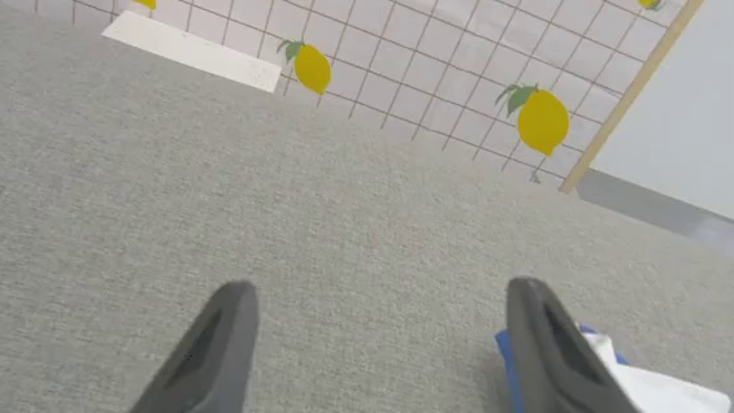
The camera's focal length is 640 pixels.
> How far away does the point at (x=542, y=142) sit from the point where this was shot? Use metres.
approximately 0.943 m
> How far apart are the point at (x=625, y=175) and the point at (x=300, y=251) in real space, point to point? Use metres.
approximately 1.052 m
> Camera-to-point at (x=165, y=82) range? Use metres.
approximately 0.356 m
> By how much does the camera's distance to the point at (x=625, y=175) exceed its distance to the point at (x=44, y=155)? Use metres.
approximately 0.926 m
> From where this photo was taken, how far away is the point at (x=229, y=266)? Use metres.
approximately 0.249 m
